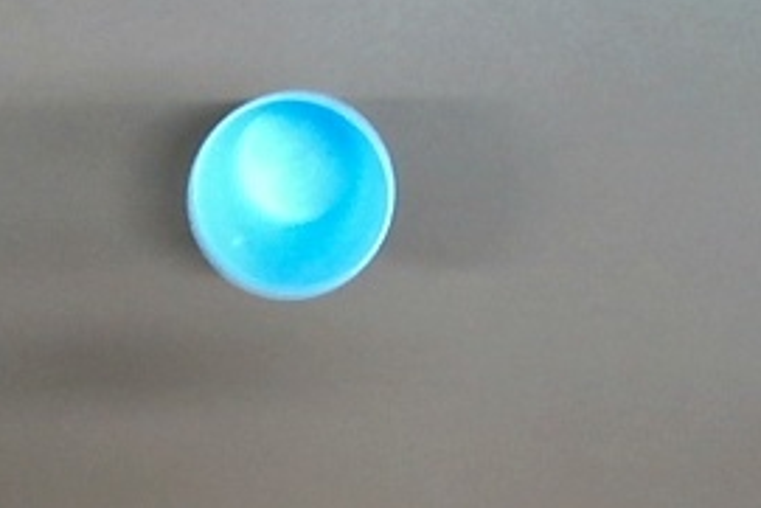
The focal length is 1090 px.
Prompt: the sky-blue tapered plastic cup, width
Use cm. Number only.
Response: 8.5

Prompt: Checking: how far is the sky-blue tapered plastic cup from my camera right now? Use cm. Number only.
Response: 46.8

